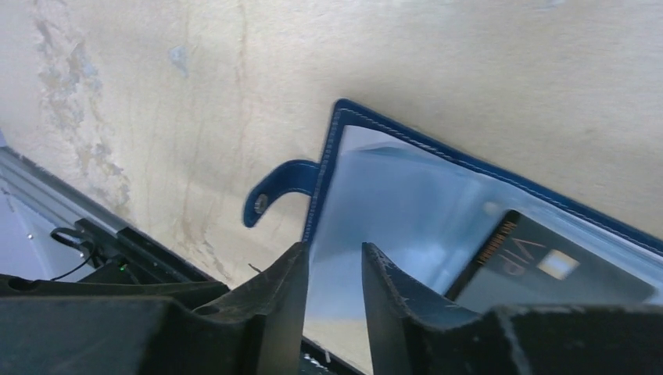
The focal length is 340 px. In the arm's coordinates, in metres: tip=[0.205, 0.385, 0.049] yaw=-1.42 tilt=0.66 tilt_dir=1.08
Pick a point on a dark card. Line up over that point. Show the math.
Dark card: pixel (530, 267)
Spot straight below the gripper: (361, 226)
Offset right in the picture ≈ 0.075 m
Offset up in the picture ≈ 0.001 m
Picture right, in the arm's axes = (cos(yaw), sin(yaw)) = (cos(-1.42), sin(-1.42)) = (0.150, -0.989)
Picture up, in the arm's axes = (-sin(yaw), cos(yaw)) = (0.989, 0.150)
Move = offset right × picture right + offset up × picture up = 0.075 × (0.150, -0.989) + 0.001 × (0.989, 0.150) = (0.012, -0.074) m
Goal = tip + move = (0.205, 0.385) + (0.012, -0.074) = (0.217, 0.311) m
Distance to move = √(0.012² + (-0.074)²) = 0.075 m
Lined up to begin with (within 0.02 m)? 0.075 ≥ 0.02, so no
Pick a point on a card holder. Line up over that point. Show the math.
Card holder: pixel (500, 242)
Spot straight below the gripper: (361, 226)
Offset right in the picture ≈ 0.062 m
Offset up in the picture ≈ 0.009 m, after correcting for the viewing angle (in raw pixels, the point is below the landing spot)
Picture right, in the arm's axes = (cos(yaw), sin(yaw)) = (cos(-1.42), sin(-1.42)) = (0.150, -0.989)
Picture up, in the arm's axes = (-sin(yaw), cos(yaw)) = (0.989, 0.150)
Move = offset right × picture right + offset up × picture up = 0.062 × (0.150, -0.989) + 0.009 × (0.989, 0.150) = (0.018, -0.060) m
Goal = tip + move = (0.205, 0.385) + (0.018, -0.060) = (0.223, 0.325) m
Distance to move = √(0.018² + (-0.060)²) = 0.063 m
Lined up to begin with (within 0.02 m)? 0.063 ≥ 0.02, so no
